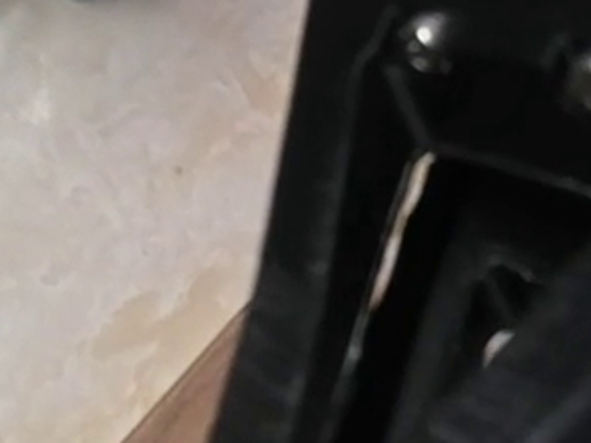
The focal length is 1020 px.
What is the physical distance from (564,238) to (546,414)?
50 mm

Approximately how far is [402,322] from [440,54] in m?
0.041

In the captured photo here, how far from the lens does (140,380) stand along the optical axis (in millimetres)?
328

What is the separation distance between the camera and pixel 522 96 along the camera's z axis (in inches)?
3.86

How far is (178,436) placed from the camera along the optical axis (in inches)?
11.84

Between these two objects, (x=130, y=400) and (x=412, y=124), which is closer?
(x=412, y=124)

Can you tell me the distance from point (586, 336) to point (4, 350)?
0.885ft

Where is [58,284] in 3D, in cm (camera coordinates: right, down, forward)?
(-7.8, 2.1, 33.1)

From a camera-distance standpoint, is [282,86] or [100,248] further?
[282,86]

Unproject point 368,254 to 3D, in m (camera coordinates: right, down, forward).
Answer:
(0.008, 0.003, 0.107)

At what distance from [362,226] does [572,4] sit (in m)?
0.031

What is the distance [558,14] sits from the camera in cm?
9.4

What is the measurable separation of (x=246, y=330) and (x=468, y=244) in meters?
0.043

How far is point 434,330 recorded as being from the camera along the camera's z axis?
0.129 meters

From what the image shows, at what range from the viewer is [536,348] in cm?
8.4

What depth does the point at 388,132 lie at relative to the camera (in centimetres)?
11.0

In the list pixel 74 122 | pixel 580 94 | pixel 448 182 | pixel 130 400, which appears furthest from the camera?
pixel 74 122

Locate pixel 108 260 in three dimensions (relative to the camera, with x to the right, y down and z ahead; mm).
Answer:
(-62, 13, 337)

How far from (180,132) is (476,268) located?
236 millimetres

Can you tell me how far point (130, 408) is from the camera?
0.324m

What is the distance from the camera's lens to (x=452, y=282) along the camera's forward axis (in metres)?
0.132

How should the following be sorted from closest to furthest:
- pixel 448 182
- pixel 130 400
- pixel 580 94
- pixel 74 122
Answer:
pixel 580 94, pixel 448 182, pixel 130 400, pixel 74 122
